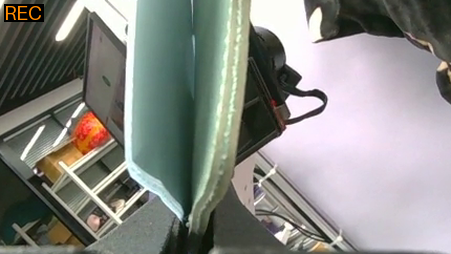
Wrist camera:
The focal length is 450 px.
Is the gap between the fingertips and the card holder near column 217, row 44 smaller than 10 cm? Yep.
